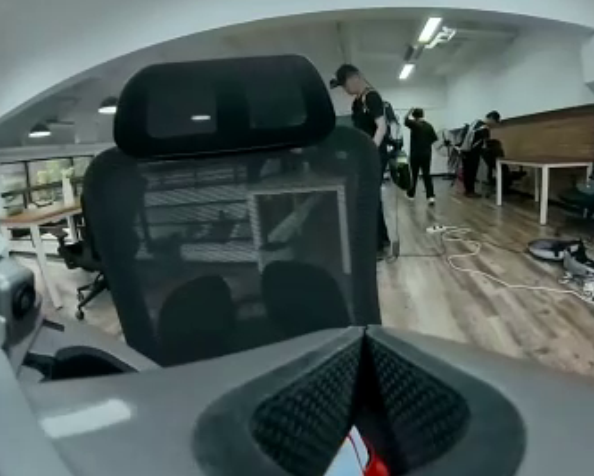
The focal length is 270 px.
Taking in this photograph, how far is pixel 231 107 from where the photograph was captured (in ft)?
1.383

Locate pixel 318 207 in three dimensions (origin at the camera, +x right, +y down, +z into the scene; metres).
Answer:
(0.036, -0.053, 0.470)

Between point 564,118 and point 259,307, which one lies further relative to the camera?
point 564,118

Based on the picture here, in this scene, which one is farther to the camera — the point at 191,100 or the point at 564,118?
the point at 564,118

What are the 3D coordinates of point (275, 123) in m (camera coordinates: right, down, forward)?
(-0.041, -0.188, 0.430)

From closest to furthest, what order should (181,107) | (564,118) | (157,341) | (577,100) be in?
(181,107) < (157,341) < (577,100) < (564,118)

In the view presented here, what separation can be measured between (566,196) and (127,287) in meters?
3.314

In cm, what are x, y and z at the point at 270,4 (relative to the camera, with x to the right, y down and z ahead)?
(-33.1, -191.9, 179.6)

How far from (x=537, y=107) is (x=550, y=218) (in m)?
1.783

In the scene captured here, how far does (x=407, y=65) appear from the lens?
176.44 inches

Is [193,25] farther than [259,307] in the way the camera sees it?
Yes

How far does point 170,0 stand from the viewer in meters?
1.952

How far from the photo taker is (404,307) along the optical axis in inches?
63.88

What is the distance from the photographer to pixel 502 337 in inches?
43.65

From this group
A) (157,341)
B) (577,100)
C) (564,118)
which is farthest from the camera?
(564,118)

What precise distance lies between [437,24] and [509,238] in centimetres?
322.0

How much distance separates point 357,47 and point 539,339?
5.882 metres

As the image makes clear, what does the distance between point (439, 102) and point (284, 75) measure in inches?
240.58

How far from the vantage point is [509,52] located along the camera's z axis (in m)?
2.878

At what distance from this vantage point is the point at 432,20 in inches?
107.32

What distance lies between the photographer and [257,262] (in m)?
0.471

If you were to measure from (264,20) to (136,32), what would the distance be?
1375 mm

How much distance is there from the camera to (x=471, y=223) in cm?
278.8
